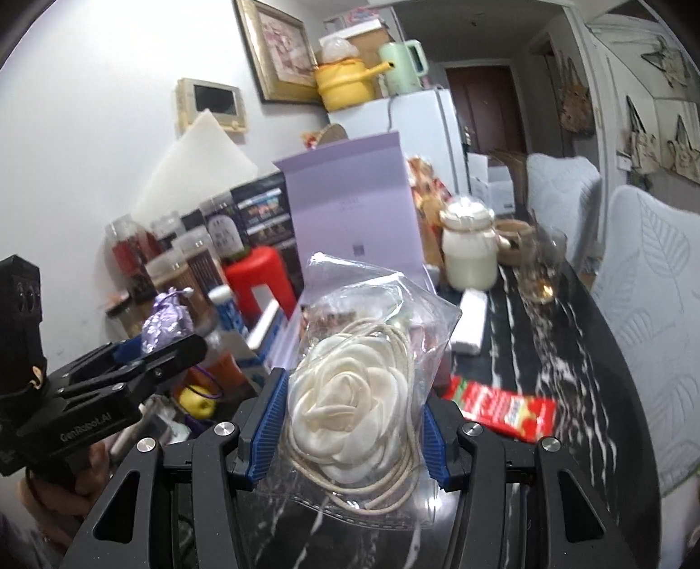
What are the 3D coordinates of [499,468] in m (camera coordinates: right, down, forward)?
(0.039, 0.047, 0.053)

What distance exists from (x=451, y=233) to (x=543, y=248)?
15.5 centimetres

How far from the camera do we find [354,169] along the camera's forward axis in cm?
47.8

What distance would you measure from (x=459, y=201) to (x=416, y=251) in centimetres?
11.7

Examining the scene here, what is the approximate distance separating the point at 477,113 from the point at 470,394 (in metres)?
3.96

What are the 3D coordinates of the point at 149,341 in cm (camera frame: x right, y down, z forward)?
(-12.2, 3.3, 13.5)

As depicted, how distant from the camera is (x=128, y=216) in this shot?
1.178ft

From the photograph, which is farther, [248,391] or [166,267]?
[248,391]

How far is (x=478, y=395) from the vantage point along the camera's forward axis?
0.900ft

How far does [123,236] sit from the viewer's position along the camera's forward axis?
356mm

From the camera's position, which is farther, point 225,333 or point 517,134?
point 517,134

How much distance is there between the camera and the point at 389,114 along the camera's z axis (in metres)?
0.95

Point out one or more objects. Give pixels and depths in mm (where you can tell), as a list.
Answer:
- red packet [503,408]: 248 mm
- red stool [259,281]: 423 mm
- clear plastic bag [377,308]
- white lidded jar [467,245]: 416 mm

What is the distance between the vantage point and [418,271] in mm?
483

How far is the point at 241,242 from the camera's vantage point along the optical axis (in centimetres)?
43.0

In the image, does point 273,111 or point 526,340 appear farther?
point 273,111

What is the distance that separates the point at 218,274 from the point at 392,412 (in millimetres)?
366

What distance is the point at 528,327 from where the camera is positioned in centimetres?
35.3
